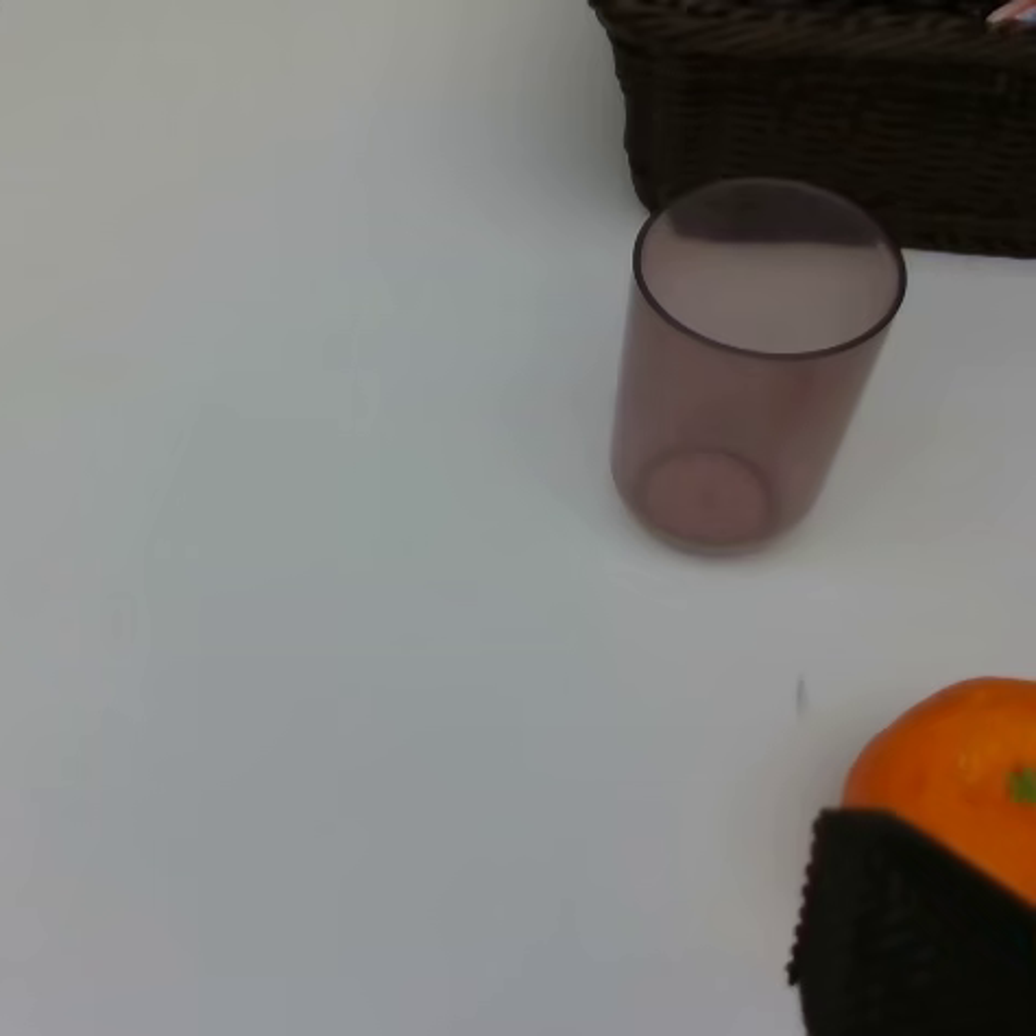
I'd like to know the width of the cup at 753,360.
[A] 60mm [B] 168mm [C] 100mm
A
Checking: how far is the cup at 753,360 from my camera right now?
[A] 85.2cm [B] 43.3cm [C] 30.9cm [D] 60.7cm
C
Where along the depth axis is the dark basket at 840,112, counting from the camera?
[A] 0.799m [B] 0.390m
B
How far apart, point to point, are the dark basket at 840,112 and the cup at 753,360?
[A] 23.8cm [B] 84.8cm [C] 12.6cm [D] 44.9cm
C
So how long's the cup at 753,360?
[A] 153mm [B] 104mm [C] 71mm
B
